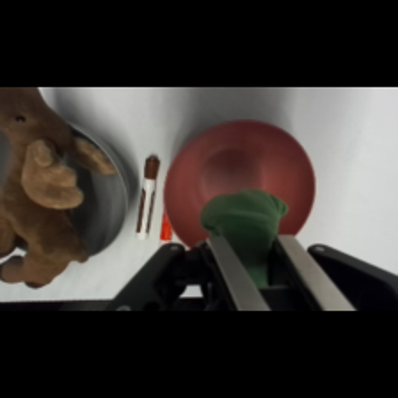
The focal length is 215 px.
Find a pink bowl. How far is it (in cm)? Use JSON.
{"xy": [240, 173], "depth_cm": 29.0}
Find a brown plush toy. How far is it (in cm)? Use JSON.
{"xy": [40, 187], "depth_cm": 18.4}
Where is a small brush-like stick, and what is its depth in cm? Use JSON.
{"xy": [149, 191], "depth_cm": 28.9}
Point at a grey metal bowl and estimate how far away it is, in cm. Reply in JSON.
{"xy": [110, 209], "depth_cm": 30.9}
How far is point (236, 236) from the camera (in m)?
0.12
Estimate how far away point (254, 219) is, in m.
0.13
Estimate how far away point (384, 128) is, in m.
0.28
